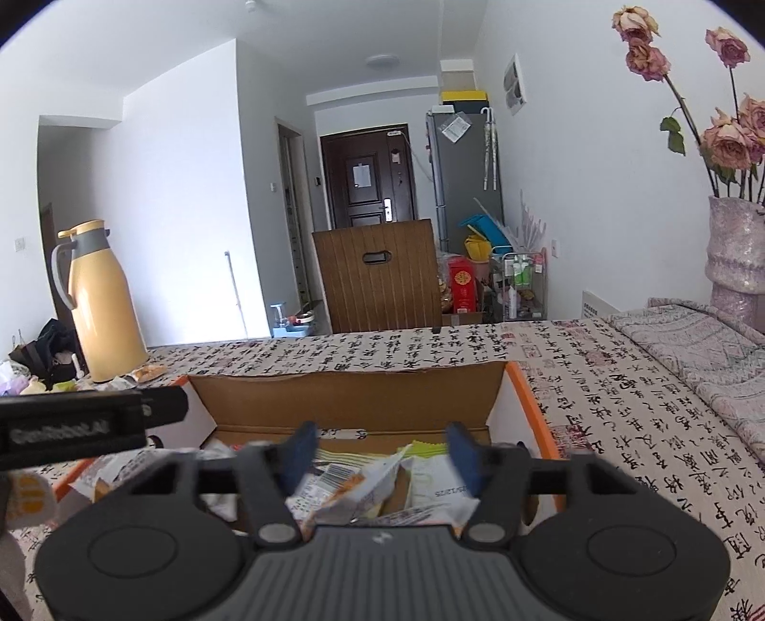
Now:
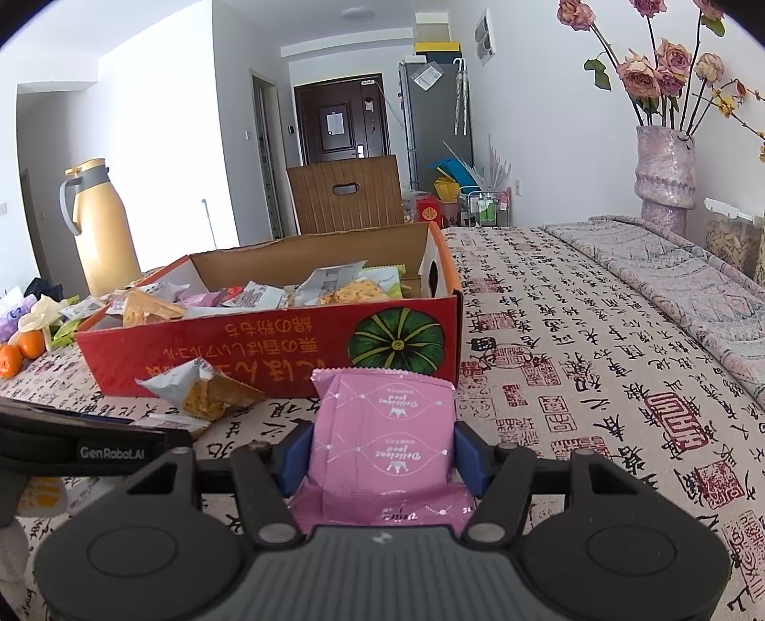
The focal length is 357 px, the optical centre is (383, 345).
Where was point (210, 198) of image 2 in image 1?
[233, 251]
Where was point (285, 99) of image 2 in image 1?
[311, 149]
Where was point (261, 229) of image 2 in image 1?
[287, 288]
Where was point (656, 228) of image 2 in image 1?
[731, 319]
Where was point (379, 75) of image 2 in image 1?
[405, 126]
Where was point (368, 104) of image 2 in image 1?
[395, 156]
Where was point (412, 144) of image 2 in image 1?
[441, 200]
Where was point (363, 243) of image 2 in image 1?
[416, 386]
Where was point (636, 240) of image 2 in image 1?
[712, 337]
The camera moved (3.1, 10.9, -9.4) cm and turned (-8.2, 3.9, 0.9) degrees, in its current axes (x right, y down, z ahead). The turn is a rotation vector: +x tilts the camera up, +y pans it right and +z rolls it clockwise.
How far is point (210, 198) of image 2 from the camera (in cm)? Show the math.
Same point in image 1: (233, 251)
Lens distortion: too large to triangulate
Depth ≈ 244.8 cm
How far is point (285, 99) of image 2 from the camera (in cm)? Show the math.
Same point in image 1: (311, 149)
Lens distortion: too large to triangulate
Depth ≈ 350.7 cm
